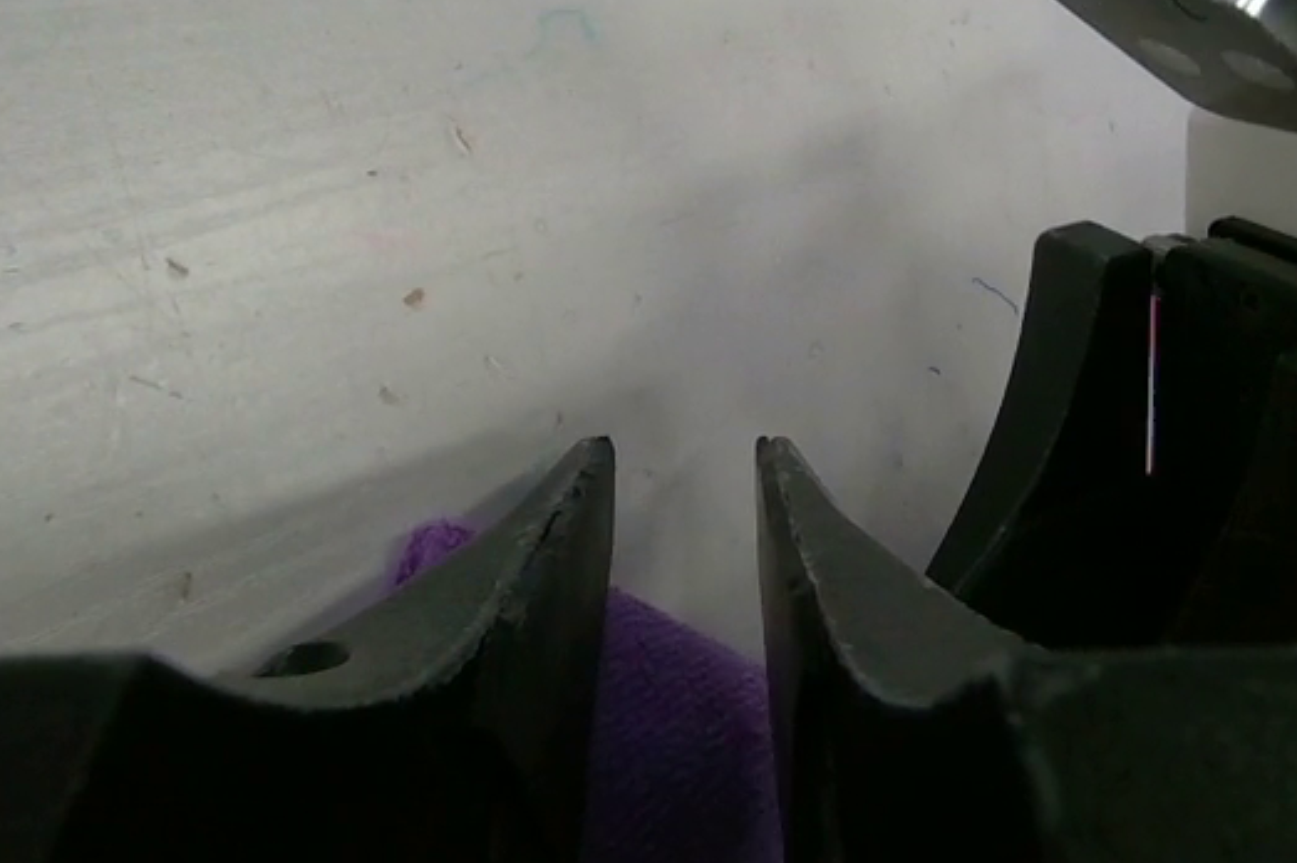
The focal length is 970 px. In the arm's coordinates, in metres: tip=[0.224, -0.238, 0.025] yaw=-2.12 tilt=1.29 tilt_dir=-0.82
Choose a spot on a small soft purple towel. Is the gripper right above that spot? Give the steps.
Small soft purple towel: pixel (683, 809)
Where the gripper would land: (600, 472)
Error right in the image ~ -0.006 m, after correcting for the viewing angle (in raw pixels, the point is right of the landing spot)
Error up in the image ~ -0.047 m
Image right, in the arm's axes = (cos(yaw), sin(yaw)) = (cos(-2.12), sin(-2.12)) = (-0.522, -0.853)
Image up, in the arm's axes = (-sin(yaw), cos(yaw)) = (0.853, -0.522)
Move = error right * image right + error up * image up = -0.006 * (-0.522, -0.853) + (-0.047) * (0.853, -0.522) = (-0.037, 0.030) m
New position = tip + move = (0.224, -0.238) + (-0.037, 0.030) = (0.187, -0.208) m
Distance to move = sqrt((-0.037)**2 + 0.030**2) = 0.048 m
Lined up (within 0.02 m)? 0.048 >= 0.02, so no
